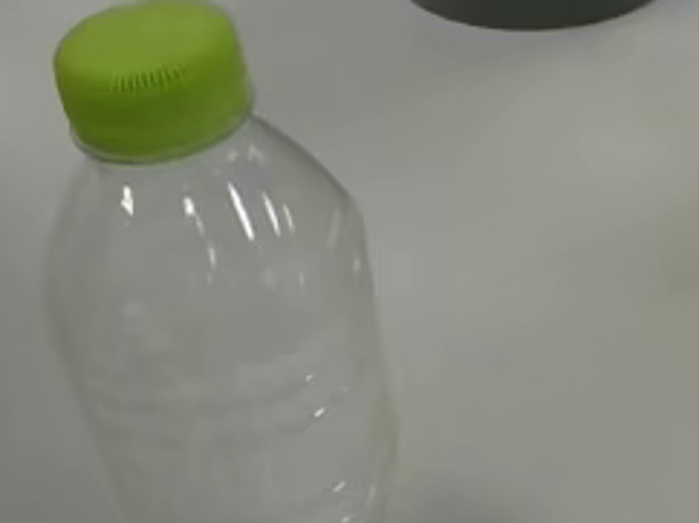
1. After rotating the image 180 degrees, would the lime-green cap located at (151, 73) be shown higher than the bottle located at (238, 400)?
No.
2. Reading the picture upward from its lower edge, which comes last, the bottle located at (238, 400) or the lime-green cap located at (151, 73)?
The lime-green cap.
3. Lit by the same flash from equal distance, which of the lime-green cap located at (151, 73) or the bottle located at (238, 400) would block less of the light?
The lime-green cap.
